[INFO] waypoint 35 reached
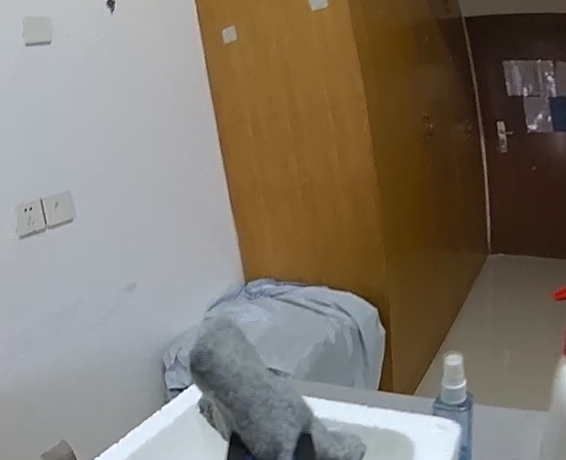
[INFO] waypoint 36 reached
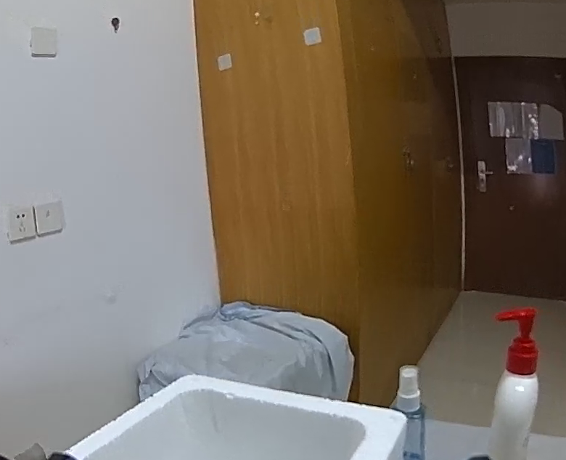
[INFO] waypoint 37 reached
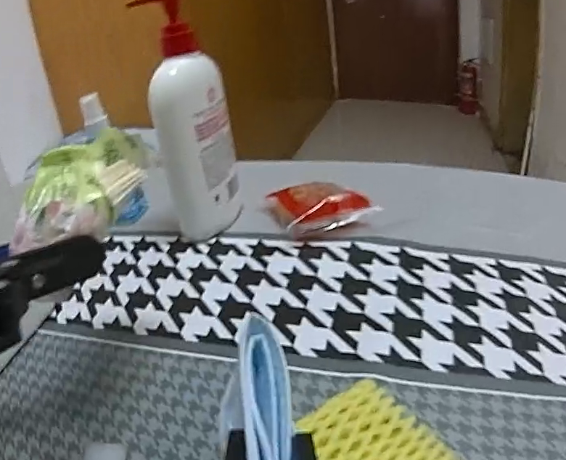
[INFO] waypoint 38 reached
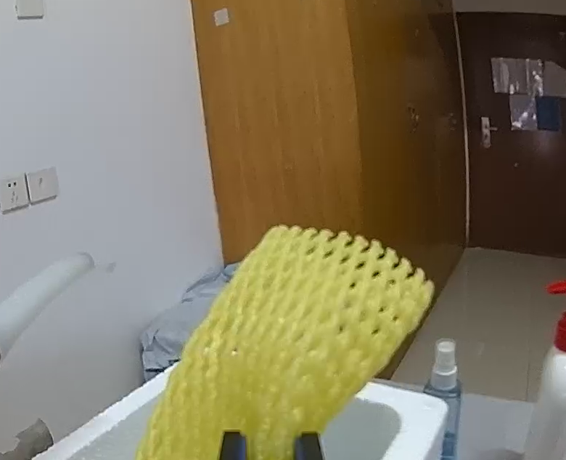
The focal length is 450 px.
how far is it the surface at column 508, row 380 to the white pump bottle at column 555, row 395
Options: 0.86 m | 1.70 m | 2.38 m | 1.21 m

1.70 m

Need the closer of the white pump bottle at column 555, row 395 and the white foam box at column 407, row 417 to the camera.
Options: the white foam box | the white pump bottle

the white foam box

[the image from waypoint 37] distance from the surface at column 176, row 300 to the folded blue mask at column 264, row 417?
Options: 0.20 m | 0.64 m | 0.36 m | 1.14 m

0.20 m

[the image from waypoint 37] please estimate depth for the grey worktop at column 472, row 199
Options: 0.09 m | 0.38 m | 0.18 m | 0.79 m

0.38 m

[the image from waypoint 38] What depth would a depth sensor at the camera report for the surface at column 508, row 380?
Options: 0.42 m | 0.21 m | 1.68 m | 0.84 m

1.68 m

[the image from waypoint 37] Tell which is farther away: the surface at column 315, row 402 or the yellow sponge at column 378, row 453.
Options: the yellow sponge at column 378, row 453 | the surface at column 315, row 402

the surface at column 315, row 402

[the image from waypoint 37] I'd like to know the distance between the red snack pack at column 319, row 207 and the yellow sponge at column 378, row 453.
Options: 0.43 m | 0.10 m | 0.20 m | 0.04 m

0.20 m

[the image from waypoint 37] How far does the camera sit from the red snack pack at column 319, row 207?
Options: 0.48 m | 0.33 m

0.33 m

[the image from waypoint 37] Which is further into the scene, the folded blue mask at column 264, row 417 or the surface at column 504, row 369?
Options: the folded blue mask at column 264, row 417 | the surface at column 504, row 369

the surface at column 504, row 369

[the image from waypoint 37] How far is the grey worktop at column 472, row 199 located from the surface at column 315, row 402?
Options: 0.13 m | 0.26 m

0.26 m

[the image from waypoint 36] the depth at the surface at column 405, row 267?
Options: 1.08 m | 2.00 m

2.00 m

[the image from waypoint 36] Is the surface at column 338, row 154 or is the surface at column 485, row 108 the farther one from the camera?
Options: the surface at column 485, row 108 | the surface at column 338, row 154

the surface at column 485, row 108

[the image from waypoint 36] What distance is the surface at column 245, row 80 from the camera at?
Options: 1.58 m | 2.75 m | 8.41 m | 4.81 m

1.58 m

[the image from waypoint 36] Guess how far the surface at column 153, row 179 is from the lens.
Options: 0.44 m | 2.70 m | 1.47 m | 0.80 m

1.47 m

